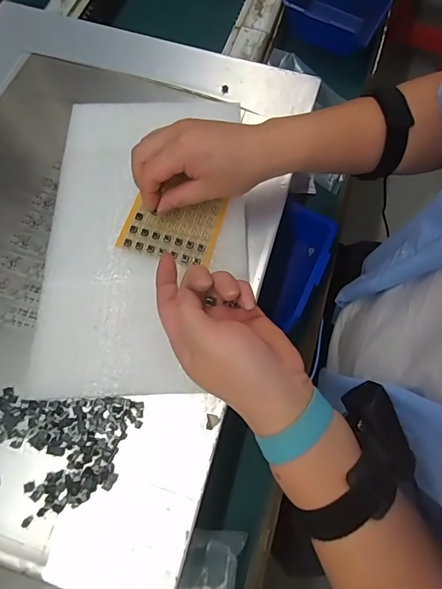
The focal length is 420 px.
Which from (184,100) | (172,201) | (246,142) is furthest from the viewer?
(184,100)

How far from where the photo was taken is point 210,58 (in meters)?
0.46

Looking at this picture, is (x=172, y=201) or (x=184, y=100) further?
(x=184, y=100)

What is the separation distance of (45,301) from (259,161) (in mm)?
225

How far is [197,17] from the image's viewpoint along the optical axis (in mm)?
685

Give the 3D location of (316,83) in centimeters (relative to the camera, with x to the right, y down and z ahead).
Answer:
(11.3, -25.0, 44.7)

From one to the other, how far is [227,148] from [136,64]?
0.23m

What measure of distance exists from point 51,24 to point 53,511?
507 millimetres

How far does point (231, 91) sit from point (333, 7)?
283 millimetres

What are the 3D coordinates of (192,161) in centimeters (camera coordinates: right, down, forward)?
(-2.2, -11.1, 32.7)

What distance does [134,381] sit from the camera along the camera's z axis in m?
0.37

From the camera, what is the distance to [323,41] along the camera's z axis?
0.54 meters

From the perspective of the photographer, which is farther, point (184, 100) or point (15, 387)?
point (184, 100)

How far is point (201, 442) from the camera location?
1.214ft

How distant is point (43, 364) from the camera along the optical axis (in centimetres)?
37.9

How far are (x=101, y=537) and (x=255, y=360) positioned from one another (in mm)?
183

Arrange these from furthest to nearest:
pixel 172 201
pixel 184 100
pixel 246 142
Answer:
pixel 184 100 > pixel 172 201 > pixel 246 142

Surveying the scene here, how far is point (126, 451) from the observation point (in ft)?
1.22

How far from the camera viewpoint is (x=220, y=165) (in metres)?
0.33

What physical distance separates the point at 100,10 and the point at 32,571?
0.74 m

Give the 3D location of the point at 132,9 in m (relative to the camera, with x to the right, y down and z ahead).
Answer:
(-0.156, -0.509, 0.672)

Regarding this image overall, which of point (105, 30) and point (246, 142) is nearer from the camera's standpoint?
point (246, 142)

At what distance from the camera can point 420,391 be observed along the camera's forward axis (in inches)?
12.36
